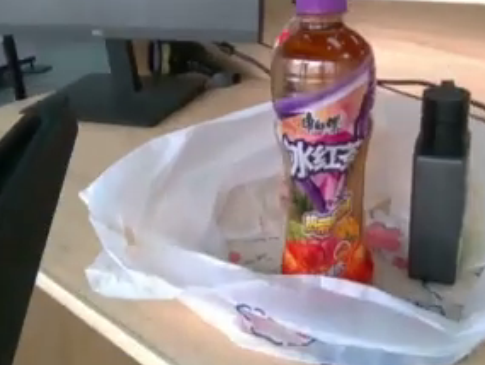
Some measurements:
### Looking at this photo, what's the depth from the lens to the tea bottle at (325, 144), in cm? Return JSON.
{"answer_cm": 33.2}

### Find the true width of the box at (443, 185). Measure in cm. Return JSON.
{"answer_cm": 3.6}

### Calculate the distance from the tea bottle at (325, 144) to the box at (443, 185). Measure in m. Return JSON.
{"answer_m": 0.105}

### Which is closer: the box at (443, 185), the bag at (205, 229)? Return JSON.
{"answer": "box"}

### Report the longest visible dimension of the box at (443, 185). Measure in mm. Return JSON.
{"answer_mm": 148}

